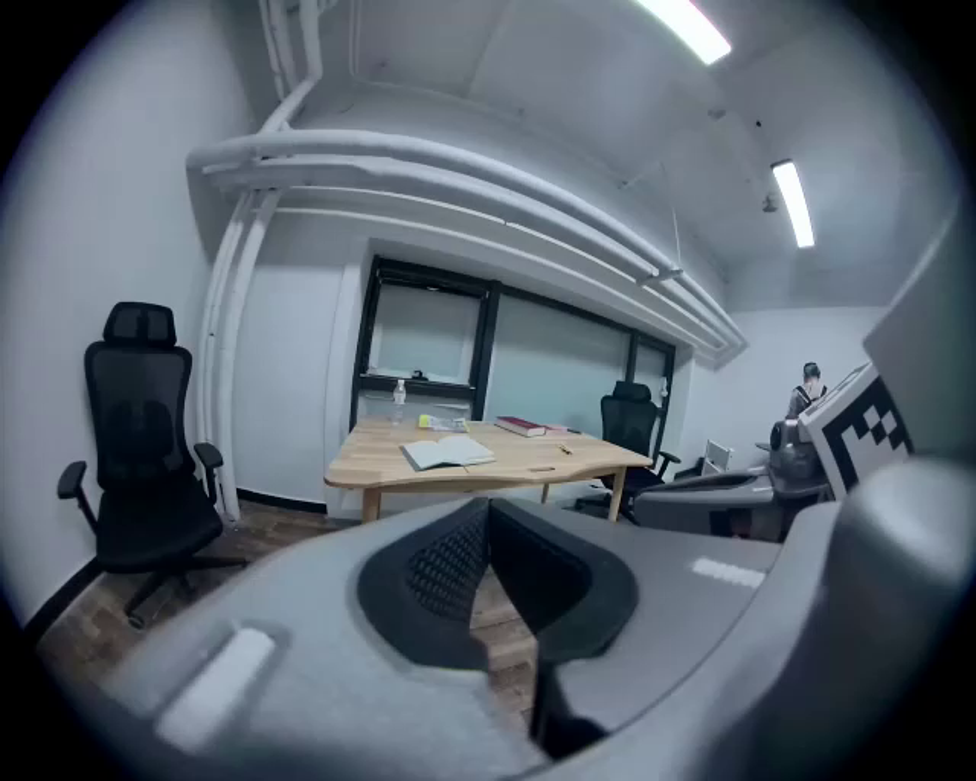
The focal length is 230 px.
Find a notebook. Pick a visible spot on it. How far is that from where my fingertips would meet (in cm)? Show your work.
Where the fingertips would meet: at (503, 493), depth ≈ 11.0 cm
Notebook: at (447, 450), depth ≈ 82.7 cm
Ahead = object depth - fingertip depth = 82.7 - 11.0 = 71.7 cm
Right of the fingertips ≈ -15.6 cm
Down from the fingertips ≈ 18.0 cm
Straight-line distance = √(ahead² + right² + down²) = √(71.7² + (-15.6)² + 18.0²) = 75.6 cm
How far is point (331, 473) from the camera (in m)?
0.543
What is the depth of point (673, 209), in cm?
191.4
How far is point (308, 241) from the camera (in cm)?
105.3
